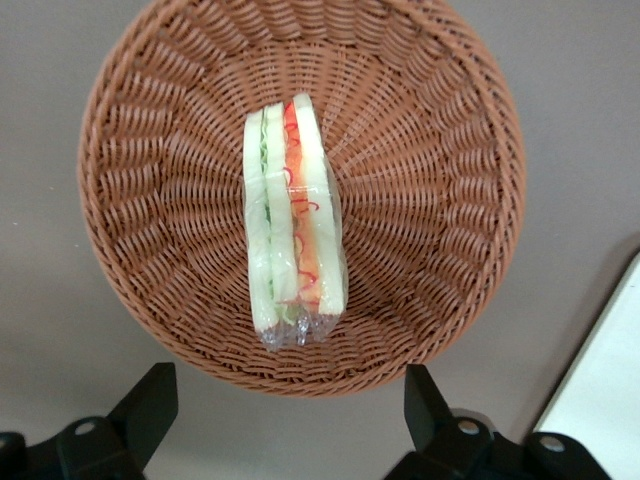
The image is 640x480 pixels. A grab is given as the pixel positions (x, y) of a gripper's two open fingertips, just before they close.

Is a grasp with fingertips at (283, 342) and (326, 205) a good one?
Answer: No

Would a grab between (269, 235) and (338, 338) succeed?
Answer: No

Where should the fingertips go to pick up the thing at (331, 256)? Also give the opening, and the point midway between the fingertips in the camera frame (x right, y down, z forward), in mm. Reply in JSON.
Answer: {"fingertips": [[225, 263], [371, 233]], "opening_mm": 85, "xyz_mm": [-15, 2, 219]}

